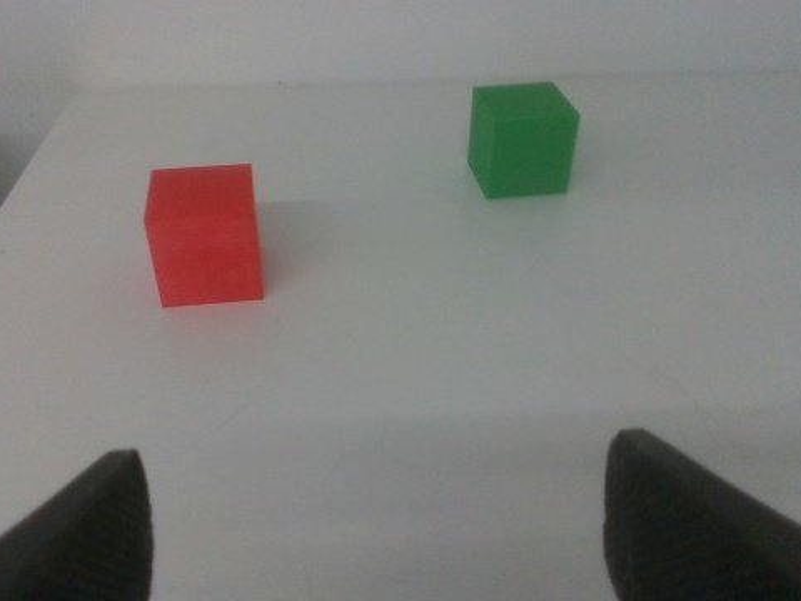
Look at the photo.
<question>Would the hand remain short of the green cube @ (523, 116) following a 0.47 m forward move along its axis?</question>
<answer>No</answer>
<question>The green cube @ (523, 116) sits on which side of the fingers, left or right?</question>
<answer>The answer is right.</answer>
